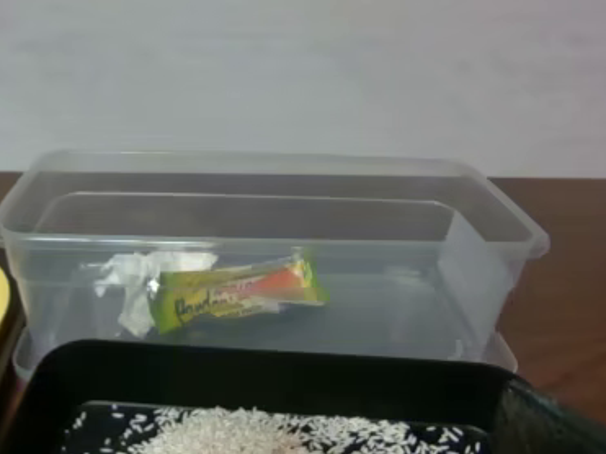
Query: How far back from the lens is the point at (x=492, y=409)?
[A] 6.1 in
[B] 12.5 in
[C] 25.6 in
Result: B
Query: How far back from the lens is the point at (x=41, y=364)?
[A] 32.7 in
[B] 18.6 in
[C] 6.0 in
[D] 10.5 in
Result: D
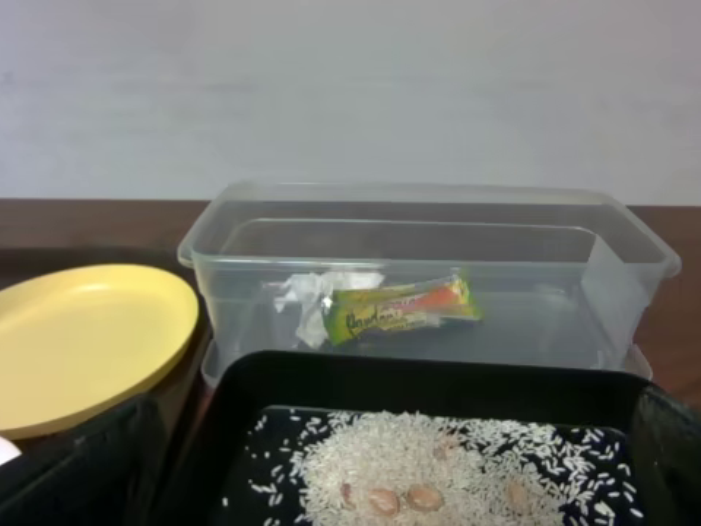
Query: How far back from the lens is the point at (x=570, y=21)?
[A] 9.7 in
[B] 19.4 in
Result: B
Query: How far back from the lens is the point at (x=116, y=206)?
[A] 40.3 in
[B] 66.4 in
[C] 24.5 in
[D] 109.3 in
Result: C
